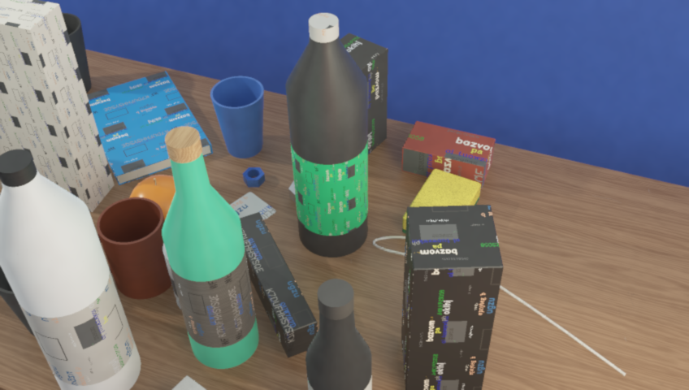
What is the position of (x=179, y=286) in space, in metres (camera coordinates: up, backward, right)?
(-0.091, -0.805, -0.164)

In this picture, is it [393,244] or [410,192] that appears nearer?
[393,244]

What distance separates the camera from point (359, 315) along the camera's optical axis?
0.936 metres

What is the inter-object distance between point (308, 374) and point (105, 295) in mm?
213

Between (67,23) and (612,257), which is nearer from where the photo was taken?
(612,257)

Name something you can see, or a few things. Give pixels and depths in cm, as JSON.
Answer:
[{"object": "bottle", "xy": [62, 280], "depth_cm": 72.2}]

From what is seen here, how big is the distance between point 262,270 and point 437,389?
0.780 feet

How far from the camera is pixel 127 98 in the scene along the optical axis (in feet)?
3.976

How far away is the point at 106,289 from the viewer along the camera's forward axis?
30.65 inches

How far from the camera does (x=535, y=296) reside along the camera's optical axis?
0.950 meters

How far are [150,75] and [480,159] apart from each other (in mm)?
534

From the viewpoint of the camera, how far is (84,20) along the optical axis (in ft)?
5.162

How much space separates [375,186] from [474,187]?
0.438 ft

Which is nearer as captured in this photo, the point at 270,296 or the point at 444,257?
the point at 444,257

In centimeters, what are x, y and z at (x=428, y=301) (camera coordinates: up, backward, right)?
(-9.8, -74.5, 7.7)

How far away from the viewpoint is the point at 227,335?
0.850 meters

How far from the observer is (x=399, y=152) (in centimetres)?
113.9

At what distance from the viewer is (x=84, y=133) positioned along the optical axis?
3.308 feet
